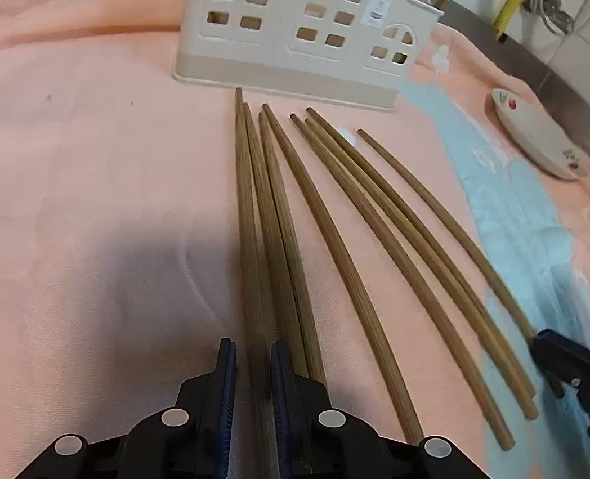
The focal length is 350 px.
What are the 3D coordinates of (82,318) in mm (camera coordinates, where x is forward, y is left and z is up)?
(110, 79, -29)

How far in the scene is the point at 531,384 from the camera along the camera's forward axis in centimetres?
15.7

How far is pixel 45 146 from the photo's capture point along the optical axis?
153 millimetres

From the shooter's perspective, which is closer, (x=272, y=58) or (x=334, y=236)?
(x=334, y=236)

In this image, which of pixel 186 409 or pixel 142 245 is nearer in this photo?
pixel 186 409

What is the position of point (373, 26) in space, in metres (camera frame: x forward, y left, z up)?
(0.216, -0.062, 0.157)

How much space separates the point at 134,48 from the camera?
0.241 m

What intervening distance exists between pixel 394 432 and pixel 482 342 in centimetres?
7.9

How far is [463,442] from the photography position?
0.127 meters

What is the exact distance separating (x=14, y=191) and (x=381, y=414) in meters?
0.201

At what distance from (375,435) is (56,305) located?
12.0 cm

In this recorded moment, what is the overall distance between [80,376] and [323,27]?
0.248 meters

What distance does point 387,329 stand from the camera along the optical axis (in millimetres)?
151

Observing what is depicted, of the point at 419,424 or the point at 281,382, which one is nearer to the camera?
the point at 281,382

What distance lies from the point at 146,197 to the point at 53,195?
4.8cm

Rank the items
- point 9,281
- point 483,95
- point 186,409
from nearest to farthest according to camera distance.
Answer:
point 186,409 < point 9,281 < point 483,95

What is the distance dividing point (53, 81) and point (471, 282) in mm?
315

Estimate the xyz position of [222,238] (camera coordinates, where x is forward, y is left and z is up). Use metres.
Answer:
(0.153, 0.033, 0.001)

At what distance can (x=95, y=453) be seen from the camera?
2.25 inches

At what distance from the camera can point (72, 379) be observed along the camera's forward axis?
96mm

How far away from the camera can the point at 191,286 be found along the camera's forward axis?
5.29 inches

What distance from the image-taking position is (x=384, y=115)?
28.4 cm

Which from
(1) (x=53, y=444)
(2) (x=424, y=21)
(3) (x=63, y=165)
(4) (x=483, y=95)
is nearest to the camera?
(1) (x=53, y=444)
